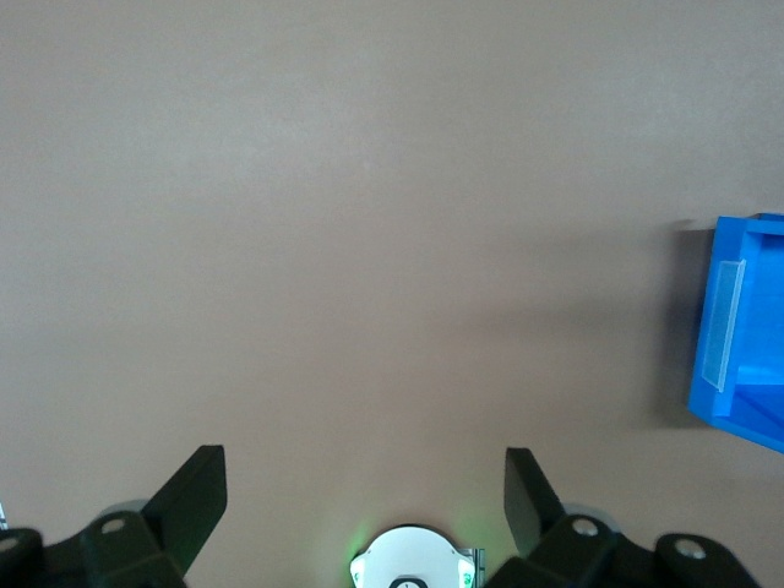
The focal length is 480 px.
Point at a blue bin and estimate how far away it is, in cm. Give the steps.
Pixel: (736, 395)
Edge pixels: (736, 218), (736, 434)
Apparent size = 434 − 218 = 216 px
Physical size ≈ 24.5 cm
Depth = focal length × physical size ÷ apparent size = 480 × 24.5 ÷ 216 = 54.4 cm
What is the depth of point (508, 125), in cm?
56.0
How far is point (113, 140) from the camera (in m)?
0.607
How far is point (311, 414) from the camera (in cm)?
67.5
